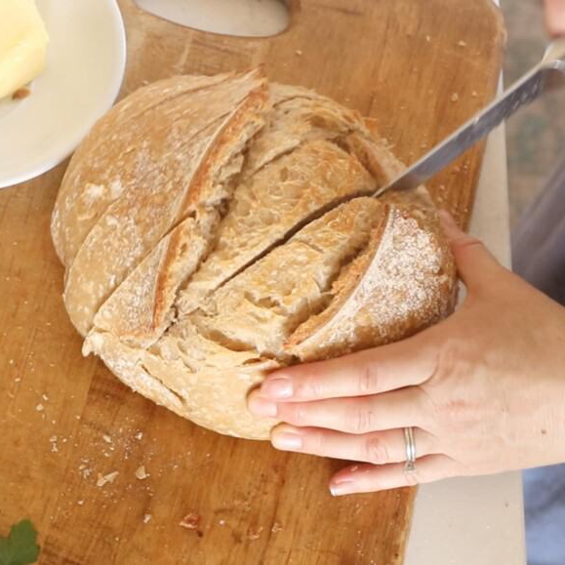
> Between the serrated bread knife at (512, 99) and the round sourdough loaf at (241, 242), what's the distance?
roughly 15.0 centimetres
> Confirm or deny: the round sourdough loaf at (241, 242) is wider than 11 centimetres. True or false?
true
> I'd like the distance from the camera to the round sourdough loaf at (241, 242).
roughly 64.9 centimetres
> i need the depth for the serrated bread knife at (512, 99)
roughly 62.3 centimetres
